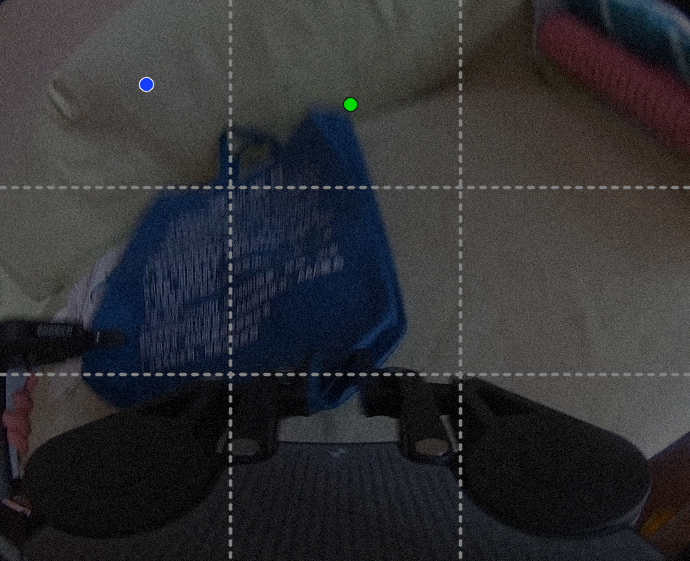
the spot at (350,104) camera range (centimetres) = 49.0
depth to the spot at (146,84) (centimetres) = 42.2
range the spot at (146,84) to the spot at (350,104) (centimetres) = 38.1
